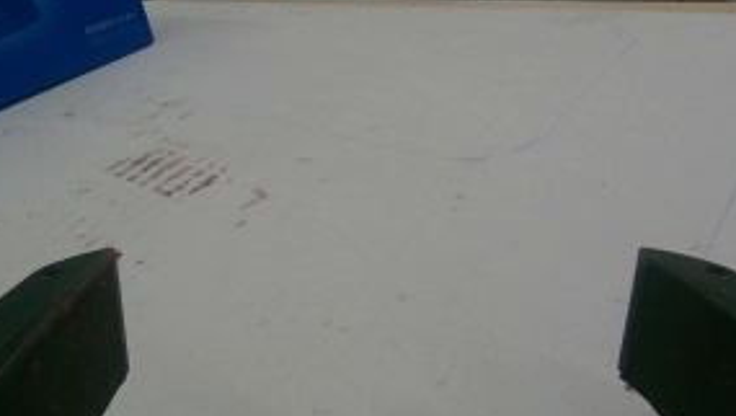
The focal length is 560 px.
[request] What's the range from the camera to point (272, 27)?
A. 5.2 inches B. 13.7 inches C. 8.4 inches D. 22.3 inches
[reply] D.
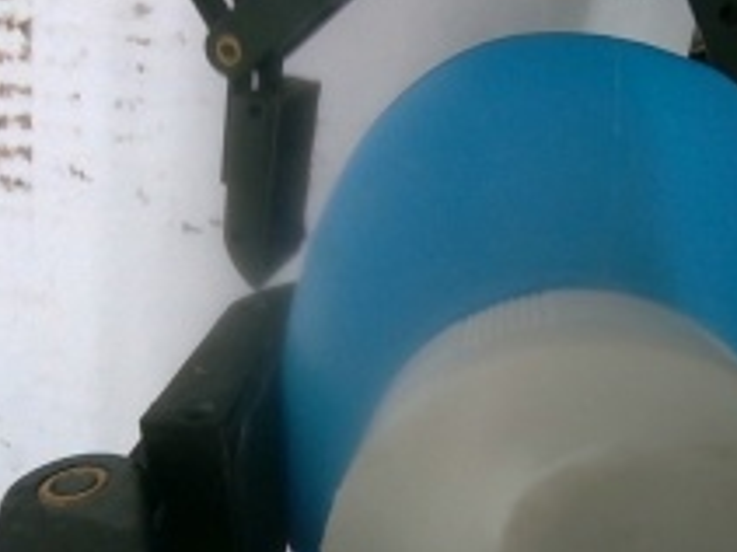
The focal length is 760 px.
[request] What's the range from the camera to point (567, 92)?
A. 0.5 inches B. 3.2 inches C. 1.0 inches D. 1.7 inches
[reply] B.
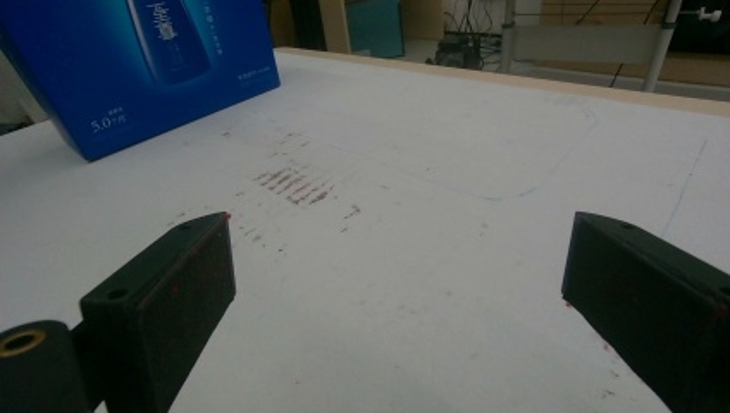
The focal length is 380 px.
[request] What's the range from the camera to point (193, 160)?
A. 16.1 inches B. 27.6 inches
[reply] A.
